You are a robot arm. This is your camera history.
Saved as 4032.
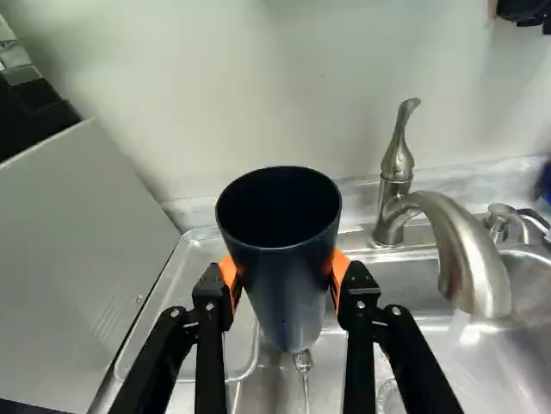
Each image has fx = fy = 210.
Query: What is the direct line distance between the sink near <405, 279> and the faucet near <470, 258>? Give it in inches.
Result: 11.4 inches.
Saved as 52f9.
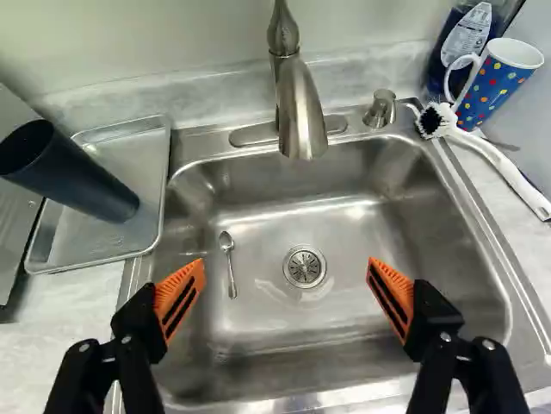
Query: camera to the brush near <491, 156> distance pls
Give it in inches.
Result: 15.0 inches.
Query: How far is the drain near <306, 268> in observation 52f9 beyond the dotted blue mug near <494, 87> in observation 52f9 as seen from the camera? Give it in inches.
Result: 8.1 inches.
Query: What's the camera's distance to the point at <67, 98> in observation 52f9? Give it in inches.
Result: 15.9 inches.
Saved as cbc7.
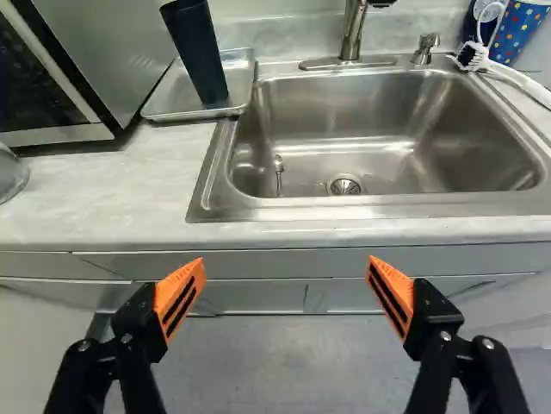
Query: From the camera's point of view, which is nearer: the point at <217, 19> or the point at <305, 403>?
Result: The point at <217, 19>.
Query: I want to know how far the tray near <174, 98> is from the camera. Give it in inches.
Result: 19.2 inches.
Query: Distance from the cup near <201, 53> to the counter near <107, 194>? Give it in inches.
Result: 12.6 inches.
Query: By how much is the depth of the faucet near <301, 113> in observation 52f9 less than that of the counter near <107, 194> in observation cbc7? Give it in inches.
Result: 6.0 inches.
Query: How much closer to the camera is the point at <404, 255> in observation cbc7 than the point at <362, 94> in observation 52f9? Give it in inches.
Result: 6.3 inches.
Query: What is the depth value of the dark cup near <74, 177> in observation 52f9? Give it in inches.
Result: 10.6 inches.
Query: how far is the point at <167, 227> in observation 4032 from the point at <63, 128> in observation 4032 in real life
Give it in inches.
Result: 9.7 inches.
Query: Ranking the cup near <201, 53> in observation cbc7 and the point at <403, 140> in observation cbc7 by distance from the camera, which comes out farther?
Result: The point at <403, 140> in observation cbc7.
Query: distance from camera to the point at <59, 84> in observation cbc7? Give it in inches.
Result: 11.7 inches.
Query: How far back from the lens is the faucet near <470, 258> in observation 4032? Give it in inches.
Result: 6.6 inches.
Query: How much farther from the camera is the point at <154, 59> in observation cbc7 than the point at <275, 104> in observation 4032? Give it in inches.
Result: 4.6 inches.
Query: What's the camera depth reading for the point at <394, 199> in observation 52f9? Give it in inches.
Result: 21.3 inches.
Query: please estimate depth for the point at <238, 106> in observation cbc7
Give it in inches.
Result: 16.5 inches.
